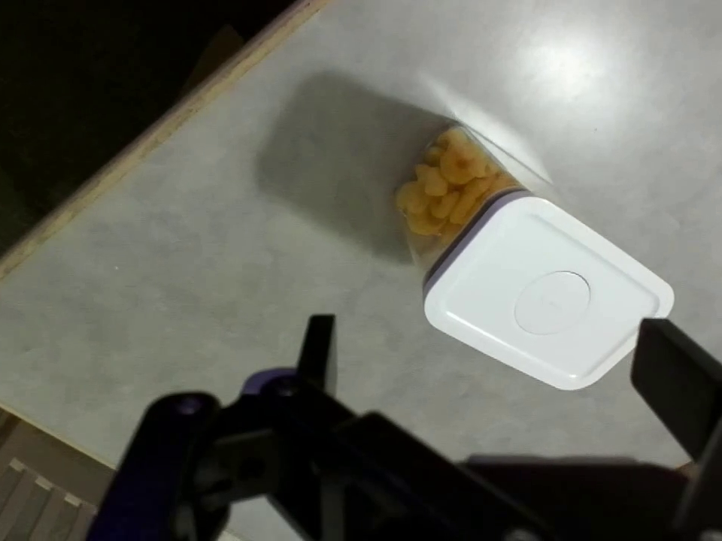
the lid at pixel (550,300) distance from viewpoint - 35 centimeters.
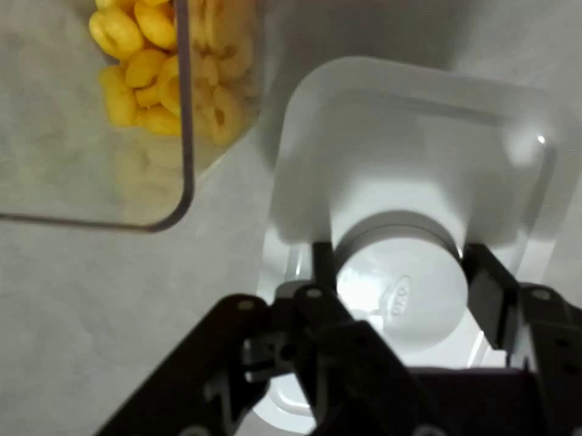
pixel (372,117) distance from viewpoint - 16 centimeters.
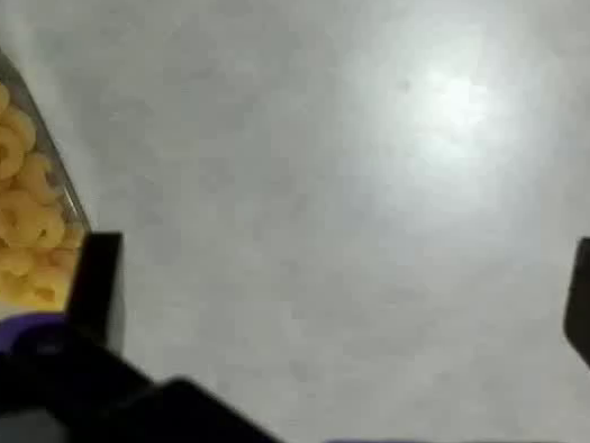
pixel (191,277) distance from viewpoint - 55 centimeters.
